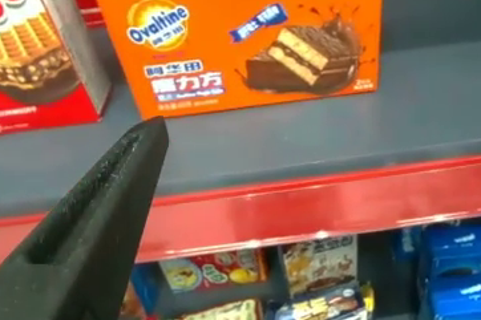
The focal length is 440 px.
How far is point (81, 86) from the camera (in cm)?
30.0
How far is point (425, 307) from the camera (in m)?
0.533
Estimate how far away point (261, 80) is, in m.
0.303
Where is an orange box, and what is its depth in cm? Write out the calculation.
Position in the image: (243, 27)
Opposite edges: (113, 43), (381, 13)
Size in pixels = √((381 − 113)² + (43 − 13)²) = 270 px
Actual size ≈ 17.1 cm
Distance = focal length × actual size / size in pixels = 440 × 17.1 / 270 = 27.9 cm
